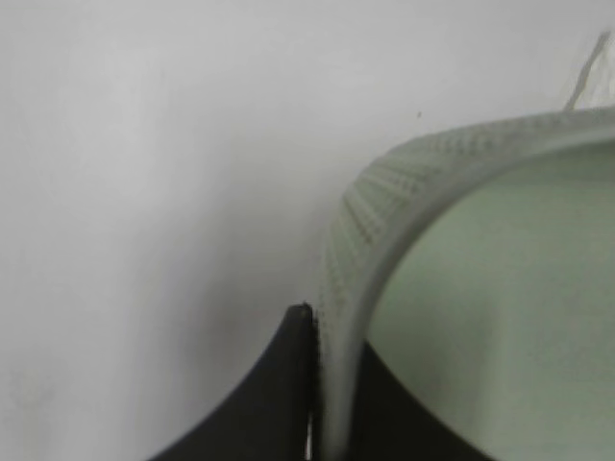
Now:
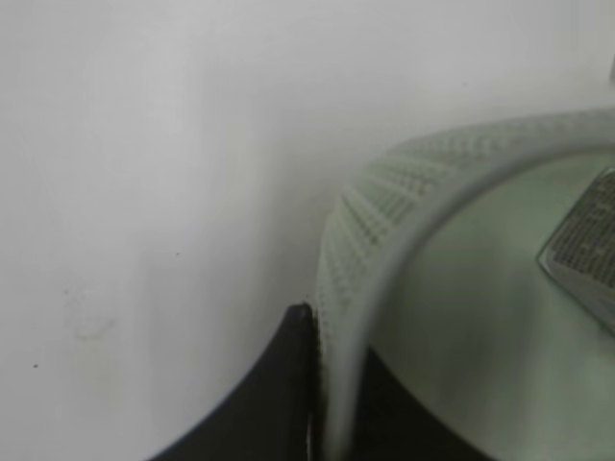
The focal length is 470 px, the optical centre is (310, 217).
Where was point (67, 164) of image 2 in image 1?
[20, 265]
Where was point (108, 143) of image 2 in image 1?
[53, 249]
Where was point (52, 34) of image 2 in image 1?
[12, 172]
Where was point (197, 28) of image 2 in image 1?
[125, 168]
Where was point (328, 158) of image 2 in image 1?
[222, 257]
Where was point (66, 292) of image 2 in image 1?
[15, 362]
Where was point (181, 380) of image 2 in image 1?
[106, 427]
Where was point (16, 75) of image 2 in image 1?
out of view
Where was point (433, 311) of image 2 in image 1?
hidden
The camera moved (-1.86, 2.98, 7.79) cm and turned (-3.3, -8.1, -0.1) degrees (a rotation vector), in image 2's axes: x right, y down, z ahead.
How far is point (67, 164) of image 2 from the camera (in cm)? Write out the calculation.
In image 1: (20, 265)
Lens distortion: small
With the camera's turn undone = (20, 265) rotated by (3.3, 8.1, 0.1) degrees = (106, 235)
Disparity in y = 235 - 164 = 71 px
Pixels from centre = 235 - 217 = 18 px
Depth = (focal length × move down - pixels from centre × move ahead) / disparity = (470 × 2.98 - 18 × 7.79) / 71 = (1400.6 - 140.22) / 71 = 1260.38 / 71 = 17.8 cm
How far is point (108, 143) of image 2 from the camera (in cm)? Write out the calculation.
In image 1: (53, 249)
Lens distortion: small
With the camera's turn undone = (53, 249) rotated by (3.3, 8.1, 0.1) degrees = (134, 220)
Disparity in y = 220 - 143 = 77 px
Pixels from centre = 220 - 217 = 3 px
Depth = (focal length × move down - pixels from centre × move ahead) / disparity = (470 × 2.98 - 3 × 7.79) / 77 = (1400.6 - 23.37) / 77 = 1377.23 / 77 = 17.9 cm
